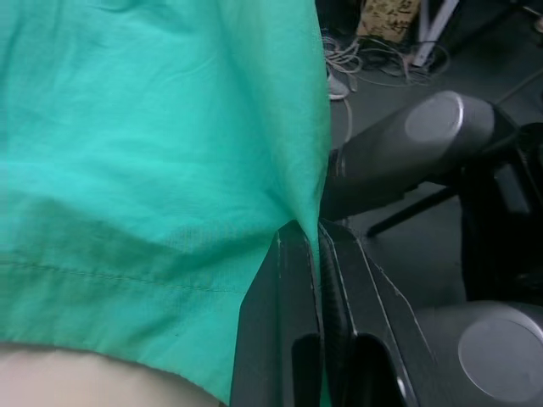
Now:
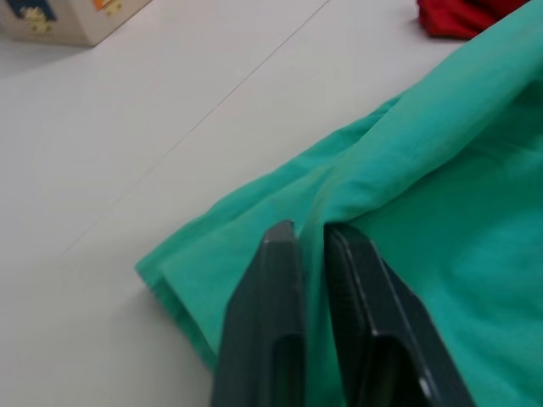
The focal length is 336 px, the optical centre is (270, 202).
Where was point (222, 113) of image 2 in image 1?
out of view
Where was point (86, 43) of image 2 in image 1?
out of view
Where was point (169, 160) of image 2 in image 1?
out of view
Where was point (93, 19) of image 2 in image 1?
out of view
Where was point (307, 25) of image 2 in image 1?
out of view
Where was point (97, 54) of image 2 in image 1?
out of view
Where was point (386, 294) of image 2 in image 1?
on the gripper
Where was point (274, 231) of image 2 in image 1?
on the gripper
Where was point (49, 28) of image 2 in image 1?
out of view
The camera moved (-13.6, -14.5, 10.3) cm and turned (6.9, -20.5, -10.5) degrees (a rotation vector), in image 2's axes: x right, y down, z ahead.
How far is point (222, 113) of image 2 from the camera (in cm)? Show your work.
Match in image 1: out of view, so can't triangulate
Estimated depth: about 28.0 cm
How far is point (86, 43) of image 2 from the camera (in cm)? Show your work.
Match in image 1: out of view, so can't triangulate
Estimated depth: about 39.7 cm
